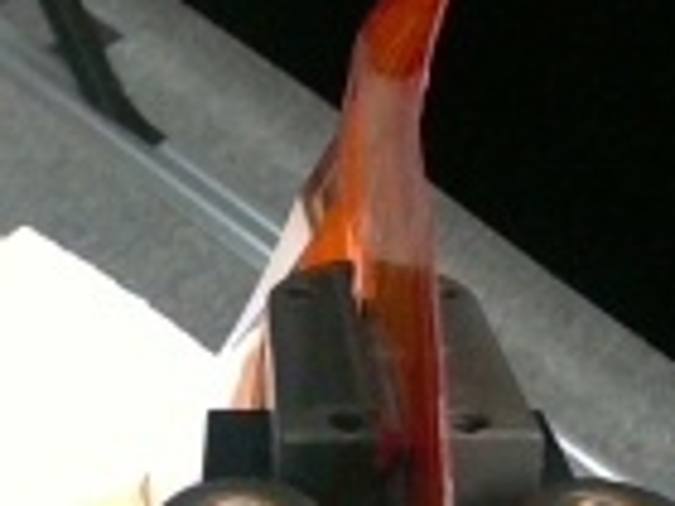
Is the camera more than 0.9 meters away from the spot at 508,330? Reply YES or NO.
YES.
